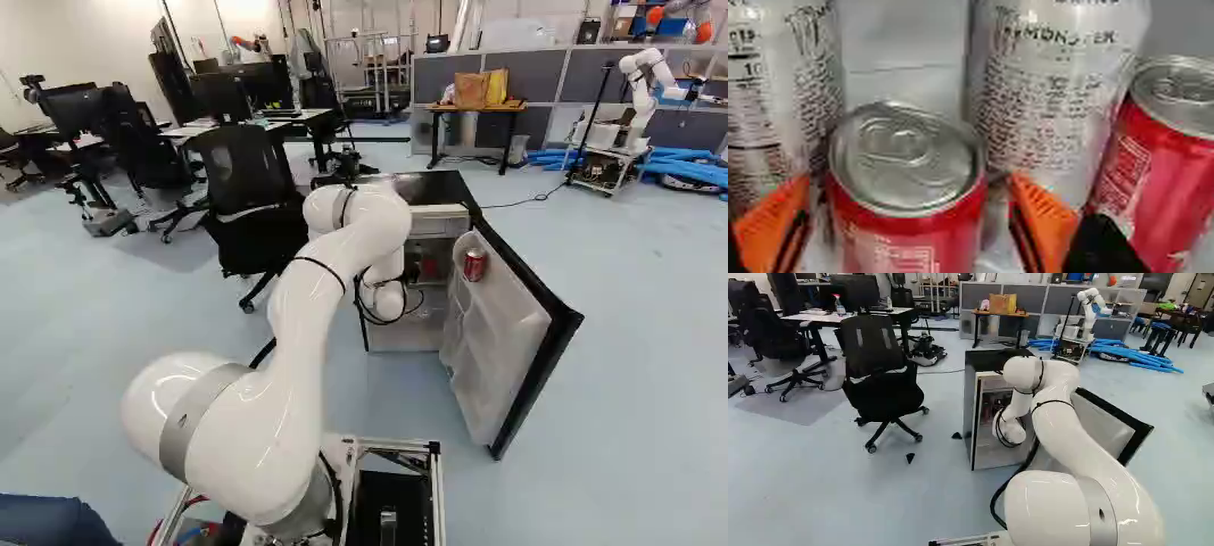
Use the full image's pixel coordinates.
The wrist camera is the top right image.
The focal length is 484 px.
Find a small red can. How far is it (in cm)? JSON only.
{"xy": [910, 259], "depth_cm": 16.2}
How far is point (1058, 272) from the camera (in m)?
0.137
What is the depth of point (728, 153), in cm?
17.3
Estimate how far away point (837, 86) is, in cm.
17.8
